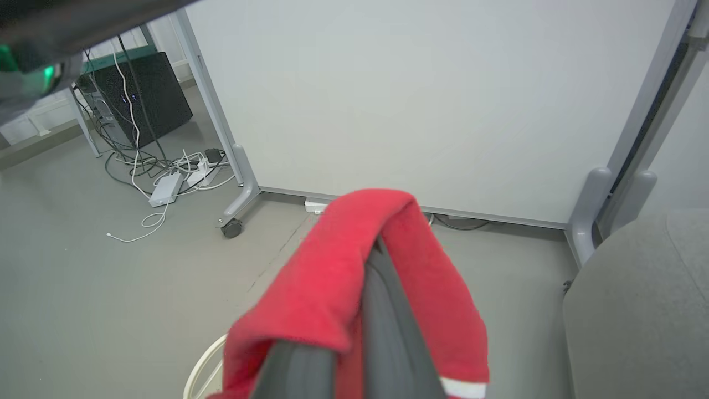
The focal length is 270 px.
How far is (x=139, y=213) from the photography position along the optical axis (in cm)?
105.8

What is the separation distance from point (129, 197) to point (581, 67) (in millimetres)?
1584

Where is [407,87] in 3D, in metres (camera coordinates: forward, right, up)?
(0.585, 0.121, 0.238)

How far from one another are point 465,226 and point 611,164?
0.357 metres

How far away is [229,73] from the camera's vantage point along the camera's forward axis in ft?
2.363

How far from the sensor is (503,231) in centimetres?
75.2

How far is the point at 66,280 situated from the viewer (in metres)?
0.815

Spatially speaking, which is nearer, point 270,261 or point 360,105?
point 360,105

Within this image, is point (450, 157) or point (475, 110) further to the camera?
point (450, 157)

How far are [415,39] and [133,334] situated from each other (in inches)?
36.57

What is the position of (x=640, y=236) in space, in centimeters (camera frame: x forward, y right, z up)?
(31.9, 36.1, -4.9)

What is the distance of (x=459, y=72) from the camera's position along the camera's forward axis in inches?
20.94

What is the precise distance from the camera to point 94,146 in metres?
1.663

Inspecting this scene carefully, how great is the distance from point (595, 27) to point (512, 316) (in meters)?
0.555

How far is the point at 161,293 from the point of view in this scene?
28.68 inches

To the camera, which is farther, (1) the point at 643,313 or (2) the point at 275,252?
(2) the point at 275,252

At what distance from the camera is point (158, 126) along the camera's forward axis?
5.899ft
